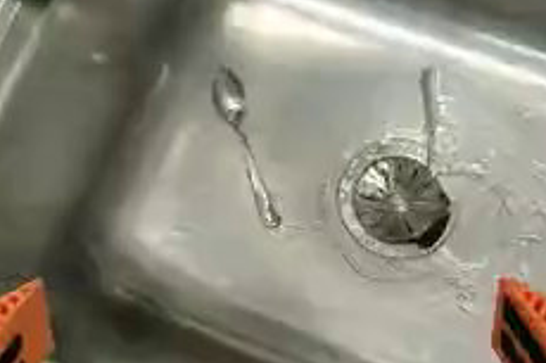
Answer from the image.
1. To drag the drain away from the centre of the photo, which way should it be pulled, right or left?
right
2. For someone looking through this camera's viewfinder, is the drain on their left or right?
right
